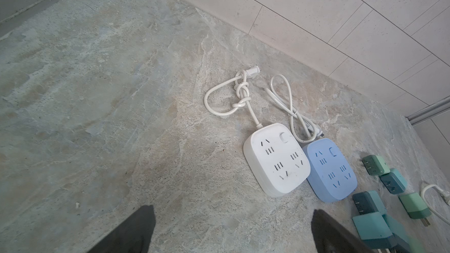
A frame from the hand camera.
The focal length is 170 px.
the white socket block at column 273, row 152 approach depth from fingertips: 15cm
TCP lateral offset to the white socket block at column 273, row 152: 6cm right
